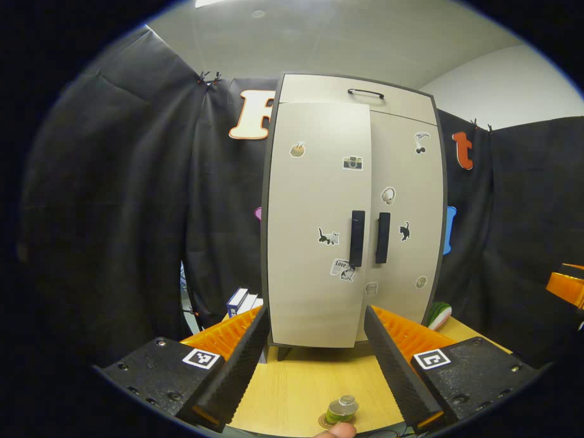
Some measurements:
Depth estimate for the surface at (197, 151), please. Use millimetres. about 760 millimetres
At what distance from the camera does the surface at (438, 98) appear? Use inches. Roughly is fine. about 48 inches
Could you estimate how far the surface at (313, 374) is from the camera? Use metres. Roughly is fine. about 0.48 metres
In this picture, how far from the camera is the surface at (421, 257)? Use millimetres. about 448 millimetres
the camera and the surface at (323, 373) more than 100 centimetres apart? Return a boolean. false
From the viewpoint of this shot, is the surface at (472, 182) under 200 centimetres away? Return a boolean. true
